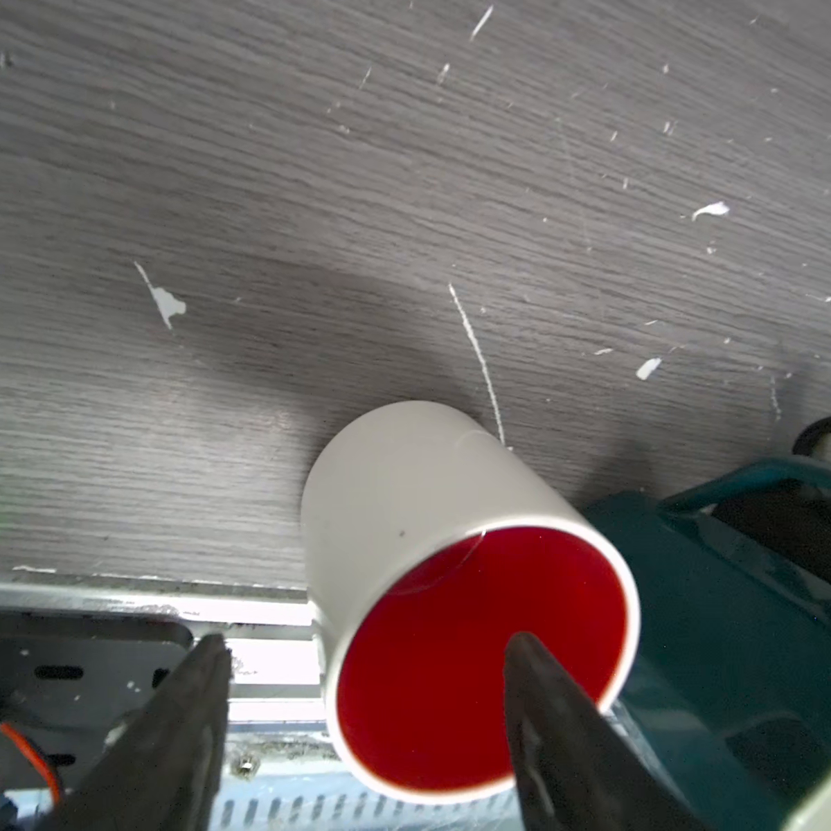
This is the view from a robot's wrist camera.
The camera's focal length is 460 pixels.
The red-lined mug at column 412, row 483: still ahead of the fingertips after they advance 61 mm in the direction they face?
no

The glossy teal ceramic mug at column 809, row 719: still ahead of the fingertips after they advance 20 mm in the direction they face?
no

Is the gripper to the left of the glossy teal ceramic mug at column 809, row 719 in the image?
yes

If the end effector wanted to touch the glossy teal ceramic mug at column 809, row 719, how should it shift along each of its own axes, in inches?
right: 4.5 in; down: 1.4 in; forward: 0.3 in

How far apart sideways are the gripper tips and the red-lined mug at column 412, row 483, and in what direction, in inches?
right: 0.6 in

